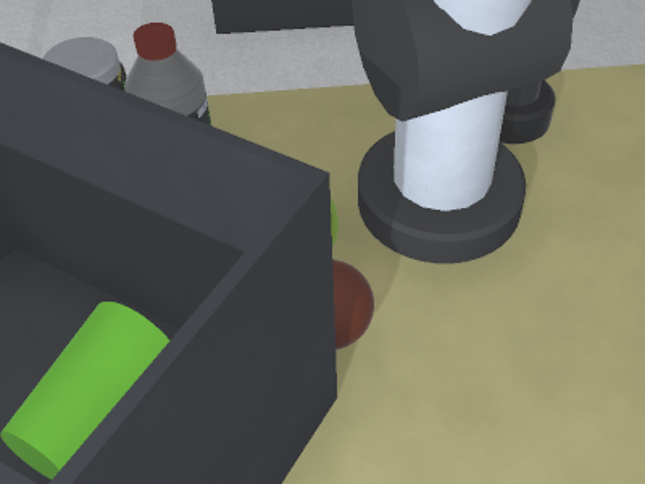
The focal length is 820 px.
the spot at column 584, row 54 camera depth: 181.5 centimetres
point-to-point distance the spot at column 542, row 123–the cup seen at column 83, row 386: 45.1 centimetres
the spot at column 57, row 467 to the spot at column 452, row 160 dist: 33.5 centimetres
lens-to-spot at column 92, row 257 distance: 61.1 centimetres
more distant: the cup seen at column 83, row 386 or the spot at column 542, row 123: the spot at column 542, row 123
